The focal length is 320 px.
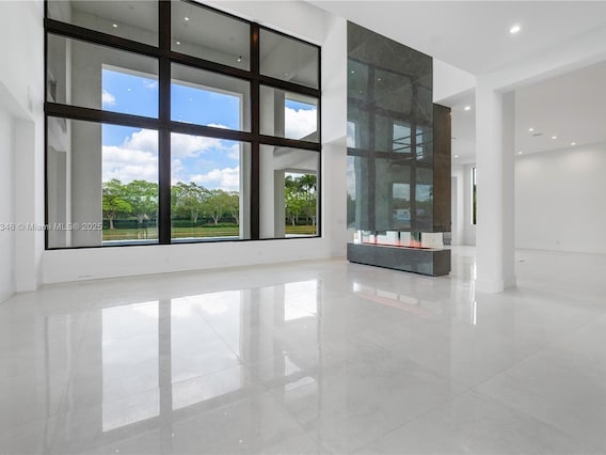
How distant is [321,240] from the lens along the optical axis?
366 inches

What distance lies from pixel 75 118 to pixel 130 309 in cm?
442

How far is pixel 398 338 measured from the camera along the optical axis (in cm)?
302

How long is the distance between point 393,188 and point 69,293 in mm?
6317

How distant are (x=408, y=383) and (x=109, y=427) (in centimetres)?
180

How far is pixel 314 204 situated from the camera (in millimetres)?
9543

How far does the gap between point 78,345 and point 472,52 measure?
559cm

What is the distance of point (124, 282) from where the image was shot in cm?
593

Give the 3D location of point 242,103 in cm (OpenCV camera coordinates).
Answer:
(-155, -322, 835)

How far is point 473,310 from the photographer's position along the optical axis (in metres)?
3.90

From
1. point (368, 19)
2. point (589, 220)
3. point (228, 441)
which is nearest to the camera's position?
point (228, 441)

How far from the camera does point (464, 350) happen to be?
106 inches

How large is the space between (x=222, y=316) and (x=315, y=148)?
21.6 feet

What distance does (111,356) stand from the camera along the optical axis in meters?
2.69

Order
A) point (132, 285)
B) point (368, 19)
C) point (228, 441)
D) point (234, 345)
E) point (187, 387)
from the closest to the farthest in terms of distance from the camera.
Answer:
1. point (228, 441)
2. point (187, 387)
3. point (234, 345)
4. point (368, 19)
5. point (132, 285)

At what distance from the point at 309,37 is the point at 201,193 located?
212 inches

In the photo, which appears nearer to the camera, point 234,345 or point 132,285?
point 234,345

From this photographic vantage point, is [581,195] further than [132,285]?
Yes

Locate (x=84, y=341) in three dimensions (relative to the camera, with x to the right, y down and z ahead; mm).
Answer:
(-2045, 1067, 3048)

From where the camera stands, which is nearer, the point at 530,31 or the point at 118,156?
the point at 530,31

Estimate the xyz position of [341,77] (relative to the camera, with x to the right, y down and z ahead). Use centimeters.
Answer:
(106, -405, 867)

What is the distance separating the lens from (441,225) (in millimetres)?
6364

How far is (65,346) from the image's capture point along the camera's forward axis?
2923 mm
